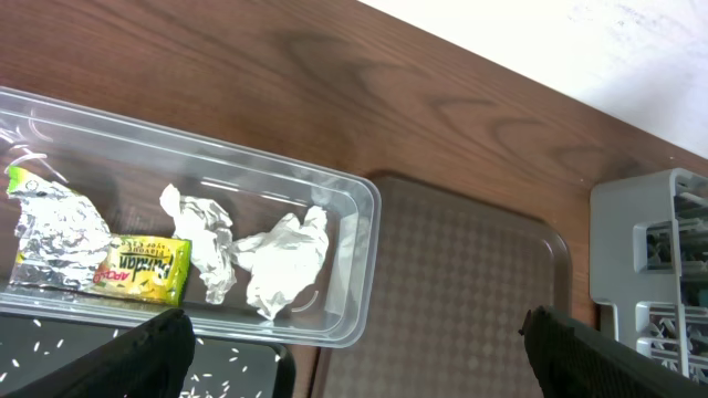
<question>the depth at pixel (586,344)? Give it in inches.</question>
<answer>about 2.8in</answer>
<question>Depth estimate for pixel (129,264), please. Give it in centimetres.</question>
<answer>about 30.3cm</answer>
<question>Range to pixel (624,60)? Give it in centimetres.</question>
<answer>about 46.0cm</answer>
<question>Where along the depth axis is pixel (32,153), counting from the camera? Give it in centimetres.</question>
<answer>about 30.7cm</answer>
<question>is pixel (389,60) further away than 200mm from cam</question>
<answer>yes</answer>
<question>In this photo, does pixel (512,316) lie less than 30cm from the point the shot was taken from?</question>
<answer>no</answer>
